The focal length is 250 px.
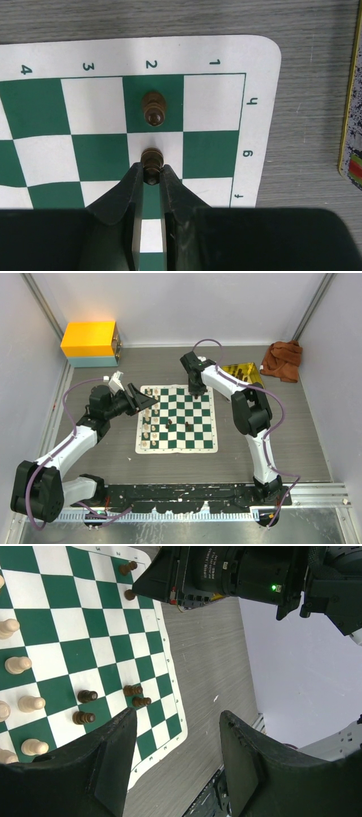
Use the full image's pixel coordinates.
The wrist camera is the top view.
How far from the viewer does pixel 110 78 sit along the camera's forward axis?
0.470 ft

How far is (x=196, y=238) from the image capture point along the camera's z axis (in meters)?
0.040

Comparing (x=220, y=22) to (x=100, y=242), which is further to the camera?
(x=220, y=22)

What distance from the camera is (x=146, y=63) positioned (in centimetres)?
14.2

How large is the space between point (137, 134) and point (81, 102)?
4.1 centimetres

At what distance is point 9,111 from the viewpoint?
143mm

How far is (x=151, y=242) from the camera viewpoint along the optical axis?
200 mm

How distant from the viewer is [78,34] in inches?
5.21

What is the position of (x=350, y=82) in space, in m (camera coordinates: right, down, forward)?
(0.104, -0.033, 0.162)

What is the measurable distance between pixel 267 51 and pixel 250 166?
0.254 feet

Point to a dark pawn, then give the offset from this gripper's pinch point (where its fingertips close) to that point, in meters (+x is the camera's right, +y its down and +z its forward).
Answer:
(151, 155), offset (-0.001, -0.006, 0.012)

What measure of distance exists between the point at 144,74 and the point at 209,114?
0.158ft

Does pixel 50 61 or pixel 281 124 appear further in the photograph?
pixel 281 124

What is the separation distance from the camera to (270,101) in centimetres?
16.1

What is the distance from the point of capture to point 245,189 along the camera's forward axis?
18.8cm

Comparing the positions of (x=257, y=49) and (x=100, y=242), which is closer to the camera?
(x=100, y=242)

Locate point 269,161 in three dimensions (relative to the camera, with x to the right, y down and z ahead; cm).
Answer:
(6.2, 1.9, 18.1)

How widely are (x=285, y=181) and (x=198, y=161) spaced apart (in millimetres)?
69
